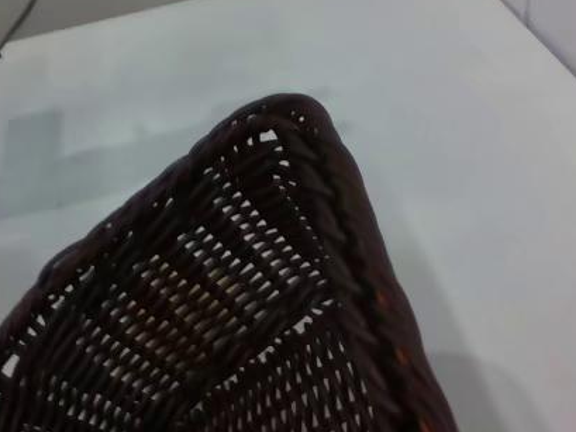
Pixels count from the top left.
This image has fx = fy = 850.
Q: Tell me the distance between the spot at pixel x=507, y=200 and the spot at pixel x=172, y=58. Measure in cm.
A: about 35.8 centimetres
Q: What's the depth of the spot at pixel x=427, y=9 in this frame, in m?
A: about 0.767 metres
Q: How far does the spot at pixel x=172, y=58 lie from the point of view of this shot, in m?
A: about 0.774 metres
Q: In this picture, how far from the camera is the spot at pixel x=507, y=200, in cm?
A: about 55.0 centimetres
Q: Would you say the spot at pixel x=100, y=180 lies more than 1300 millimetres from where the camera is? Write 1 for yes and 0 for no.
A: 0
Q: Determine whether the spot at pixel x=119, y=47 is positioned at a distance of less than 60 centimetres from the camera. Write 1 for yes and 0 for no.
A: 0
